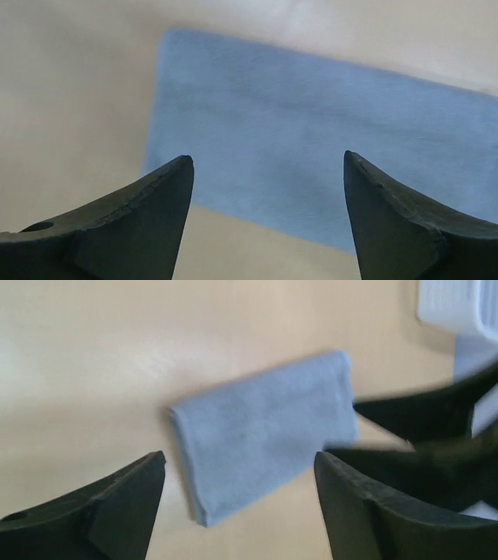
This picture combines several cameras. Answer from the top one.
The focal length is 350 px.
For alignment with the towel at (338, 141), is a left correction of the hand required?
No.

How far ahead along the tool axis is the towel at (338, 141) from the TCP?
6.0 centimetres.

